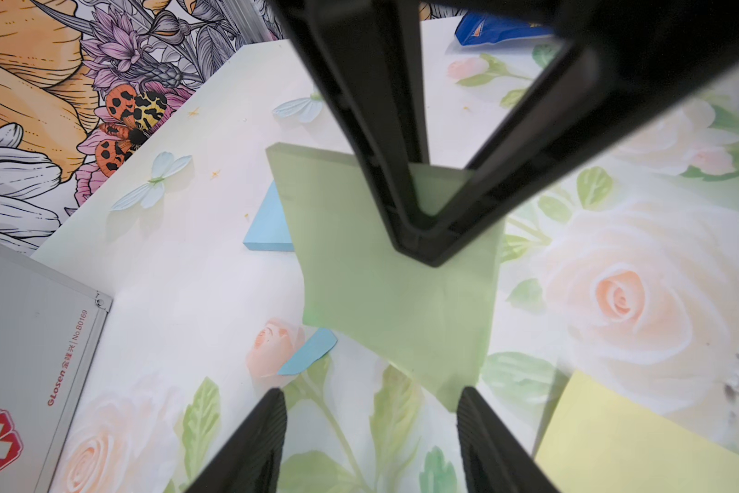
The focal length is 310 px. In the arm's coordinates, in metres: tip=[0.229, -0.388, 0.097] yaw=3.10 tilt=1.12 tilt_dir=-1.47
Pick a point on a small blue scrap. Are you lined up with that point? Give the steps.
Small blue scrap: pixel (269, 236)
Going straight down, the gripper lands at: (426, 435)
Offset right in the image ≈ -0.126 m
Offset up in the image ≈ 0.147 m
Image right, in the arm's axes = (cos(yaw), sin(yaw)) = (cos(3.10), sin(3.10)) = (-0.999, 0.042)
Image up, in the arm's axes = (-sin(yaw), cos(yaw)) = (-0.042, -0.999)
Move = offset right × image right + offset up × image up = -0.126 × (-0.999, 0.042) + 0.147 × (-0.042, -0.999) = (0.120, -0.152) m
Target = tip + move = (0.229, -0.388) + (0.120, -0.152) = (0.349, -0.540) m
Distance to move = √(0.120² + (-0.152)²) = 0.194 m
Lined up (within 0.02 m)? 0.194 ≥ 0.02, so no
